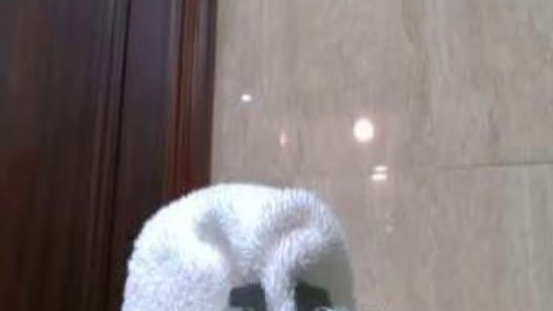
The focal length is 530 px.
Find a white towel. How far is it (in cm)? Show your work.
Location: (230, 235)
Edge pixels: (129, 269), (350, 274)
Span in pixels = √((350 − 129)² + (274 − 269)²) = 221 px
Real span ≈ 9.7 cm
Distance = focal length × real span ÷ span in pixels = 530 × 9.7 ÷ 221 = 23.3 cm
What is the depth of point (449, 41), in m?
0.569
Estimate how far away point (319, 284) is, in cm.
20.7
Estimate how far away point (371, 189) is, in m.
0.557
